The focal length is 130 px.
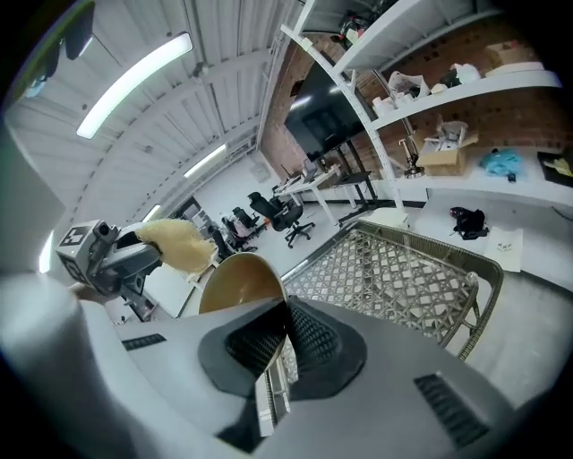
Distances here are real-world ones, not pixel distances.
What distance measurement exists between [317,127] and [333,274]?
4.609 feet

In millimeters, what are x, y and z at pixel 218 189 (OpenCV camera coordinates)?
(-2218, -1296, 3998)

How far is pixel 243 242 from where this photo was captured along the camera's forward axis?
9.820ft

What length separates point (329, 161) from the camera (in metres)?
1.913

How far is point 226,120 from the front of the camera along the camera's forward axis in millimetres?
2192

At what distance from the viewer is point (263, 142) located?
3.459m

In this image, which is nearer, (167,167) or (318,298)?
(318,298)

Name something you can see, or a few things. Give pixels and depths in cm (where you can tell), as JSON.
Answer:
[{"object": "sponge", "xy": [176, 244], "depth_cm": 11.6}, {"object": "bowl", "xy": [237, 281]}]

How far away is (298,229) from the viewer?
224.6 cm

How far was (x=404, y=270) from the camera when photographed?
11.64 inches

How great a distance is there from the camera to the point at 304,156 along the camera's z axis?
2.395 meters

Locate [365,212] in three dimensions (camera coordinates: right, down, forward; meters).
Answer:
(1.016, -0.231, 1.611)

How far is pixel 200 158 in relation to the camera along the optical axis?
2557 millimetres

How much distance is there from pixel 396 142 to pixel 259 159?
161.02 inches

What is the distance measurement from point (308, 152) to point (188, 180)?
11.163 feet

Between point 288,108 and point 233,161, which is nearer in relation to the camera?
point 288,108

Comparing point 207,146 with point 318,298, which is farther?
point 207,146

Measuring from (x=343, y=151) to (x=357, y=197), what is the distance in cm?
72.7
